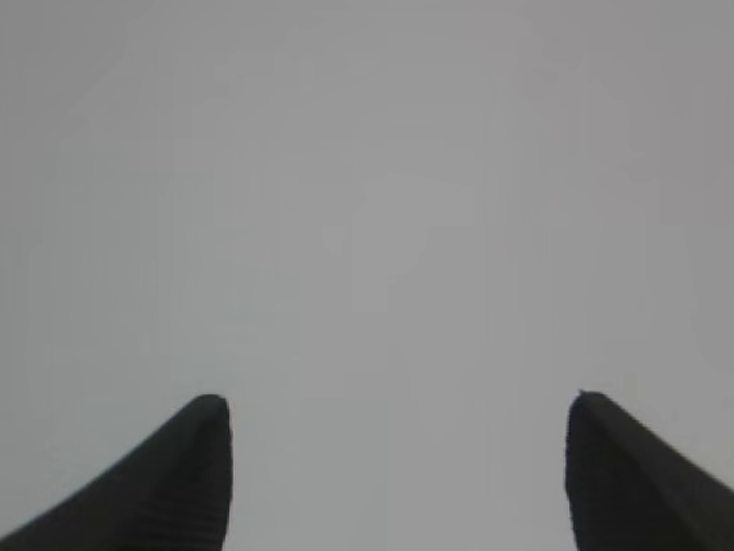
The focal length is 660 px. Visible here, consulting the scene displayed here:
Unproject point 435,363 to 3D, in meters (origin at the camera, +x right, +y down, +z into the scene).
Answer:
(0.044, 0.057, 0.424)

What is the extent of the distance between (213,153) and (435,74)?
15.2 cm

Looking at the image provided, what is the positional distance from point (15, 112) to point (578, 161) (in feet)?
1.178

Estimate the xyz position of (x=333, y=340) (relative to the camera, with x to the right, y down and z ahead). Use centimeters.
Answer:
(-2.1, 4.2, 42.2)

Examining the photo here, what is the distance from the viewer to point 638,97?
0.435m

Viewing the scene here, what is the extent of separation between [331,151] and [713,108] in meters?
0.254

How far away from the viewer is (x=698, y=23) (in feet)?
1.439

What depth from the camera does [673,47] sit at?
0.438 meters

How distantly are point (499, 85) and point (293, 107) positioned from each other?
0.446 feet

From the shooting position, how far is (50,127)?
16.72 inches

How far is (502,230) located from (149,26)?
0.261 metres

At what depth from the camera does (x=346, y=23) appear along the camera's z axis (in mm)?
434

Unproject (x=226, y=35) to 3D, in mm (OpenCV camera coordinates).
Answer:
(-91, -154, 431)

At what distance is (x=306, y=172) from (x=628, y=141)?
21.2cm

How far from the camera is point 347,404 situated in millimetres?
421

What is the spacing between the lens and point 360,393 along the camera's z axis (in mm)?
422

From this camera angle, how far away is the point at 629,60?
0.437 m

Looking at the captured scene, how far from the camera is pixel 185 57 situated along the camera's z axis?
1.409 feet
